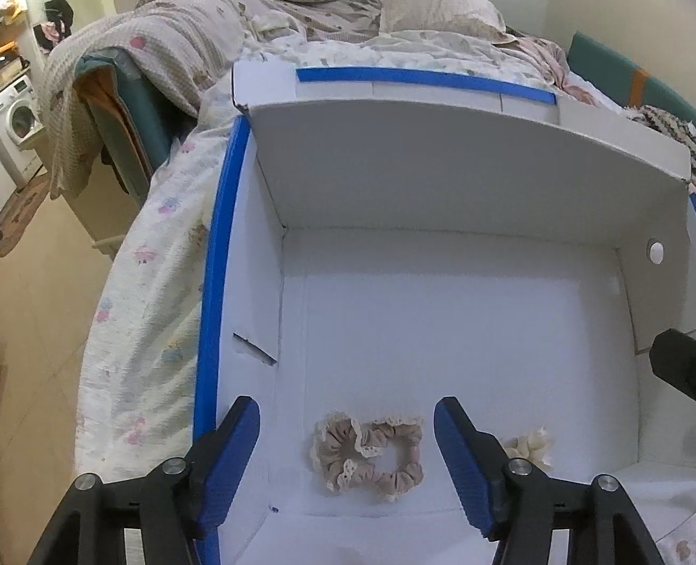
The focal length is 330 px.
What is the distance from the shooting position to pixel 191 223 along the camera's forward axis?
306 millimetres

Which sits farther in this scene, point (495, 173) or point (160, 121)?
point (160, 121)

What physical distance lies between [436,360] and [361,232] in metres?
0.11

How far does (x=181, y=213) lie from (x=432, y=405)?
1.007 ft

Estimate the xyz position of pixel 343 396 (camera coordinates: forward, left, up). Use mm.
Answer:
(211, 3, -77)

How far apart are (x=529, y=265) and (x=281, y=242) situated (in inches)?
8.02

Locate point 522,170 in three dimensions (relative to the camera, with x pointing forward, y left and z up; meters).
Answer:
(0.181, -0.111, 0.074)

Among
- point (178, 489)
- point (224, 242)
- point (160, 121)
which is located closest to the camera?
point (178, 489)

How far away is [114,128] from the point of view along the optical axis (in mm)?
331

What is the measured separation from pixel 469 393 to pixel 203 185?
0.35 meters

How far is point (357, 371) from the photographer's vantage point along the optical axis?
217mm

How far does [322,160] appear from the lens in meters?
0.18

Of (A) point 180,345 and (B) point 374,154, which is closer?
(B) point 374,154

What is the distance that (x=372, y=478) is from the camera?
0.18 meters

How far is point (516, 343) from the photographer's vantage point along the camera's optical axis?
0.22 metres

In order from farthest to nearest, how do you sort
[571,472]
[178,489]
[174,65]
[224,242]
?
1. [174,65]
2. [571,472]
3. [224,242]
4. [178,489]

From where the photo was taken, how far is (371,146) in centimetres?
17.5

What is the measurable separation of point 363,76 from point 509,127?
0.25 meters

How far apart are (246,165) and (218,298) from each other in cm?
7.2

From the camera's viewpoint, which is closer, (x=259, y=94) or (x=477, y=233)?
(x=259, y=94)

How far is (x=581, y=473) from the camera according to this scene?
0.18 meters

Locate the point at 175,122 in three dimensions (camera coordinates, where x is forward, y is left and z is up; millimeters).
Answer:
(432, 274, 265)

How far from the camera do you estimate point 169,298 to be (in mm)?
260
